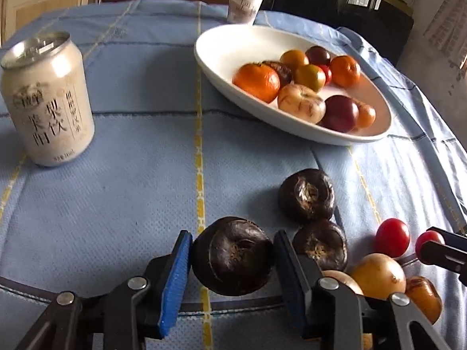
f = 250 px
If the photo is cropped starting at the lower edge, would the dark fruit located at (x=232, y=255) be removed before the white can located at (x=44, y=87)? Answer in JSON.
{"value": "yes"}

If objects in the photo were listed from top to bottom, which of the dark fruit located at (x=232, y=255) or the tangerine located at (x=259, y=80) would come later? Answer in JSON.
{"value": "the dark fruit"}

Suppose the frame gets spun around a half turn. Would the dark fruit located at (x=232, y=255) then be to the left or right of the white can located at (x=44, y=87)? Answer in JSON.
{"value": "left"}

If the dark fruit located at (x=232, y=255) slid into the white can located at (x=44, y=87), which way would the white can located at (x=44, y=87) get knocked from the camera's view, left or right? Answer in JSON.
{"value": "left"}

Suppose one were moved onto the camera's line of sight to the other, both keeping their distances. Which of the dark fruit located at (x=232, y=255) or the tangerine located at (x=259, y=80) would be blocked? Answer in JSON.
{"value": "the tangerine"}

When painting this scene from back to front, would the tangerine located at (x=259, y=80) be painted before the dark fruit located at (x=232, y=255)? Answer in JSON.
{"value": "yes"}

